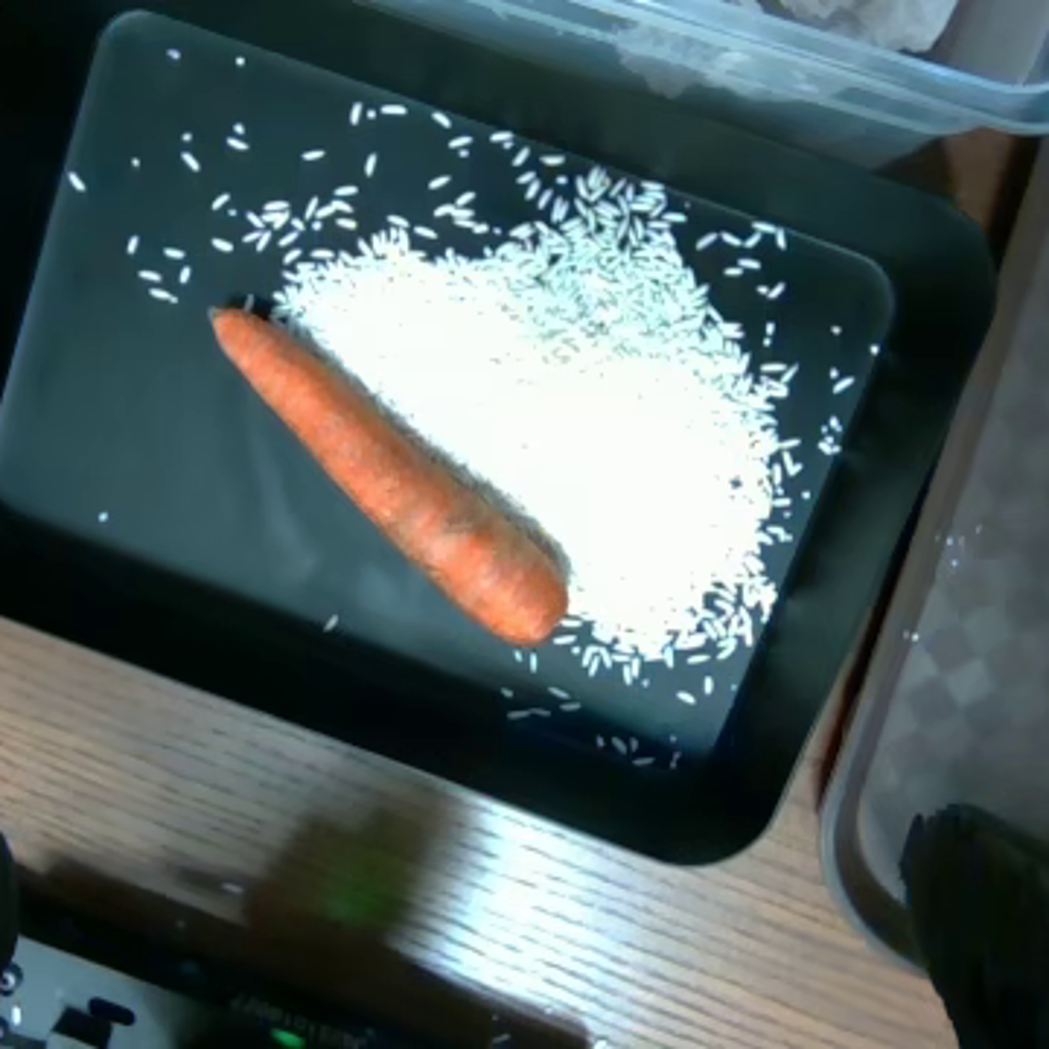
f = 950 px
[request] How long is the carrot in actual size? (Unit: centimeters)
[reply] approx. 13 centimeters
[request] Estimate the distance between the camera and the carrot. (Unit: centimeters)
[reply] approx. 27 centimeters
[request] 5 centimeters: is the carrot wider than that? (yes/no)
[reply] no
